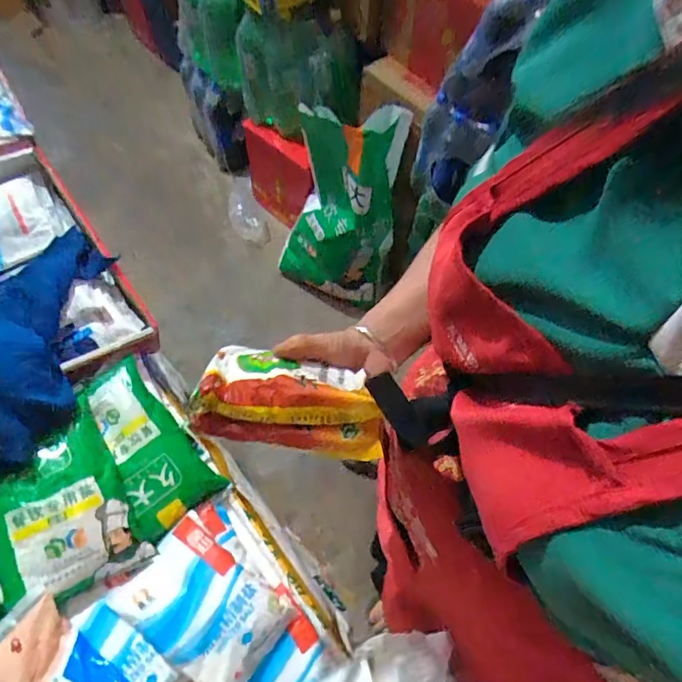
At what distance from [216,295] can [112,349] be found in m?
0.927

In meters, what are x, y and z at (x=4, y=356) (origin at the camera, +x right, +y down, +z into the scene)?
(-0.371, 0.017, 0.534)

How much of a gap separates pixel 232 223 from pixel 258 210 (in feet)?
0.313

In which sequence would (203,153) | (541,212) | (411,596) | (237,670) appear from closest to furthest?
1. (541,212)
2. (237,670)
3. (411,596)
4. (203,153)

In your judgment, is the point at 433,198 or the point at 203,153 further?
the point at 203,153

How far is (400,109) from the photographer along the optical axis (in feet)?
3.522

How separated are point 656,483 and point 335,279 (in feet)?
4.012

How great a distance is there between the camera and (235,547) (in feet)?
1.875

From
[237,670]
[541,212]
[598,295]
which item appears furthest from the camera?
[237,670]

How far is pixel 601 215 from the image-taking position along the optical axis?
215 millimetres

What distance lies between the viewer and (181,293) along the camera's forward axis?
56.36 inches

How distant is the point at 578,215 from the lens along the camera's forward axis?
225mm

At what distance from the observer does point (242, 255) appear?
1.532 metres

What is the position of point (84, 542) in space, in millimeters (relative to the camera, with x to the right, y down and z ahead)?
(-261, 205, 493)

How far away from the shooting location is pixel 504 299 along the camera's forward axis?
0.794ft

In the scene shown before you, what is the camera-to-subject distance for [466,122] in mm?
873

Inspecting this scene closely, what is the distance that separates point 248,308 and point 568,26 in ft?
4.539

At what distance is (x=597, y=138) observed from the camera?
0.700 ft

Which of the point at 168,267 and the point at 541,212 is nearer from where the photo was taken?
the point at 541,212

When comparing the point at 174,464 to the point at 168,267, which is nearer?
the point at 174,464

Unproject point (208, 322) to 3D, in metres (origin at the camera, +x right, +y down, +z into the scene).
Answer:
(-0.411, -0.057, 1.501)

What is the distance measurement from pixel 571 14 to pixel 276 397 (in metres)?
0.275

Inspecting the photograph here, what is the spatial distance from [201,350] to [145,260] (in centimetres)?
30.7
